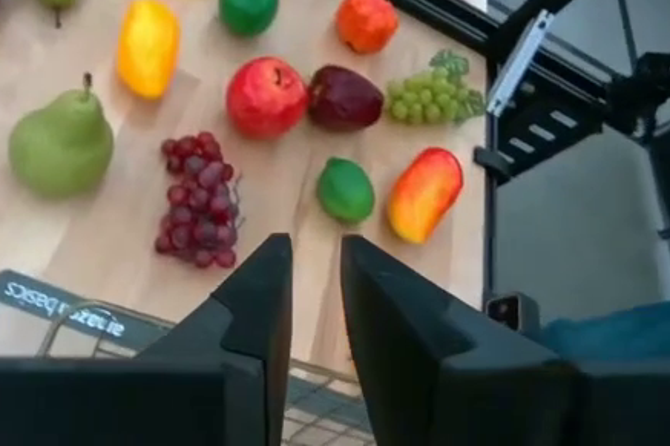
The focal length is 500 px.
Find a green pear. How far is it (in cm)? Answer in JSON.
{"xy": [62, 134], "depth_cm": 36.5}
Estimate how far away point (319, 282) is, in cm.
47.2
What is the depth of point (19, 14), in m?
0.479
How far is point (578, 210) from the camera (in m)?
2.011
